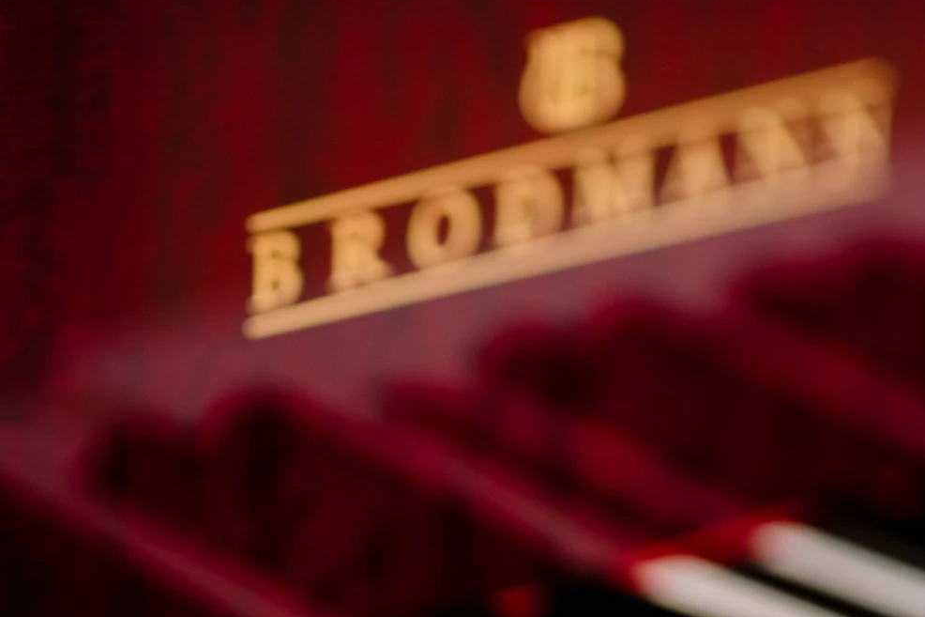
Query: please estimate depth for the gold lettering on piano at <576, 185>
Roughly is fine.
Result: It's roughly 30 inches from the lens.
